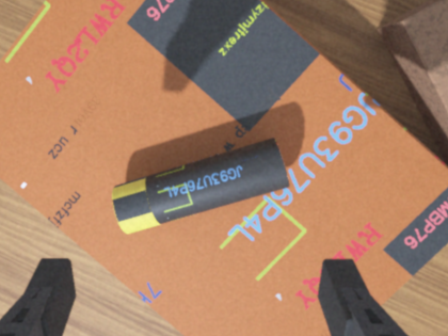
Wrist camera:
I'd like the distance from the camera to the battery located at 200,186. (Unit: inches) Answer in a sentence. The estimated depth of the battery located at 200,186 from the camera is 6.7 inches.
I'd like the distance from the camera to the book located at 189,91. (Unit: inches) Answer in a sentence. The estimated depth of the book located at 189,91 from the camera is 7.2 inches.
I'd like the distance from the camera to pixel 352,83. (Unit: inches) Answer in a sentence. The estimated depth of pixel 352,83 from the camera is 7.1 inches.
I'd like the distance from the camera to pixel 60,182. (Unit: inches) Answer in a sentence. The estimated depth of pixel 60,182 from the camera is 7.5 inches.
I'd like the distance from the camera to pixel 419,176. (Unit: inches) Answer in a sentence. The estimated depth of pixel 419,176 from the camera is 7.4 inches.
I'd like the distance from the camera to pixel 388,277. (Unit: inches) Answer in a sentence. The estimated depth of pixel 388,277 from the camera is 7.8 inches.
